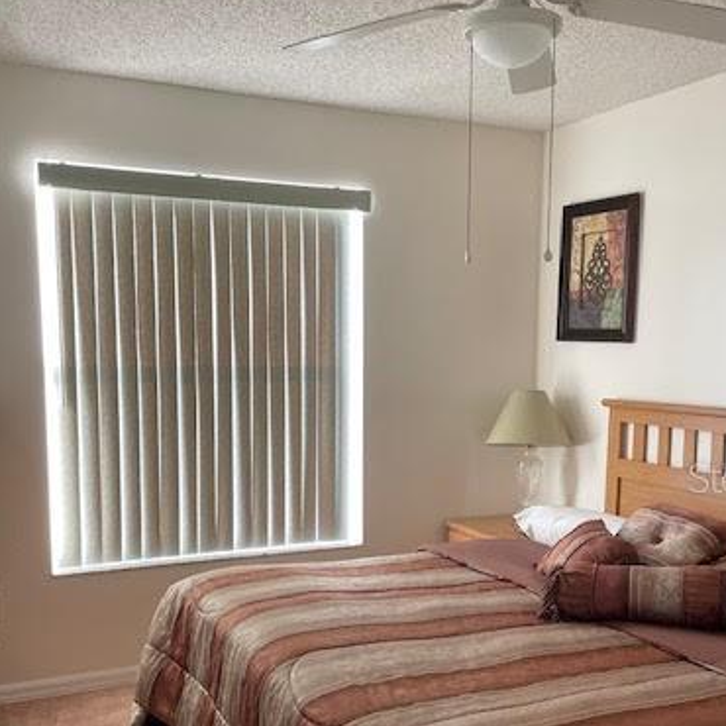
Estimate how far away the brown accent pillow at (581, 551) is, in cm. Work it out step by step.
Opposite edges: (537, 566), (636, 552)
Actual size ≈ 31.5 cm
Apparent size = √((636 - 537)² + (566 - 552)²) = 100 px
Focal length ≈ 950 px
Depth = focal length · actual size / apparent size = 950 · 31.5 / 100 = 299.2 cm
